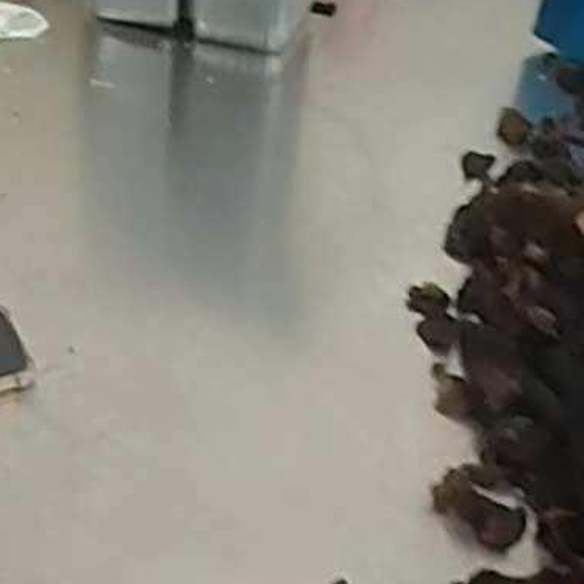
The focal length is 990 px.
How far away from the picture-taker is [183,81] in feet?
3.80

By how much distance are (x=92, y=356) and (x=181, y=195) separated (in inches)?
17.96

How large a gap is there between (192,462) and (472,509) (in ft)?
0.58

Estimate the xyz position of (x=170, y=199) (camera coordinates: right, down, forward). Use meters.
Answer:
(-0.140, -0.108, 1.142)

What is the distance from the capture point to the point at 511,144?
1.04 metres

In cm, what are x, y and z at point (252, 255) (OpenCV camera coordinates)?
(-4.7, -4.3, 116.2)

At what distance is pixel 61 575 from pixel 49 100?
0.63m

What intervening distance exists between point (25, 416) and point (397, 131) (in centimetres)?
63.4

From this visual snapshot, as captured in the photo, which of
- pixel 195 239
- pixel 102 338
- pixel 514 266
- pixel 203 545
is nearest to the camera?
pixel 203 545

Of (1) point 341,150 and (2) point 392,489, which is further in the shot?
(1) point 341,150

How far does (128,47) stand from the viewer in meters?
1.16

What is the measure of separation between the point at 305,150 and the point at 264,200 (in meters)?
0.08

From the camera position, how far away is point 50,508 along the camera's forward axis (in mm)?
602

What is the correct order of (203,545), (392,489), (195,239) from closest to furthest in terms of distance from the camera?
1. (203,545)
2. (392,489)
3. (195,239)

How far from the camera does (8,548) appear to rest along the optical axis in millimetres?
579

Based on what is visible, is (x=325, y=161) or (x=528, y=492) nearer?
(x=528, y=492)

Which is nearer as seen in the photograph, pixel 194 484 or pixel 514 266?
pixel 194 484

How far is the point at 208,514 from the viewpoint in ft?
2.02

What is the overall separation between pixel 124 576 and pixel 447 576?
0.19 metres

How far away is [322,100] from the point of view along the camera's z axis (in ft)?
3.98

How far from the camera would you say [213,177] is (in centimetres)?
116.0

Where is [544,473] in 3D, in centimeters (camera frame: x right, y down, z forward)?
(16.0, 11.5, 67.3)

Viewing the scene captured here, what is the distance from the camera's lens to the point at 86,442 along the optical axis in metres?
0.65
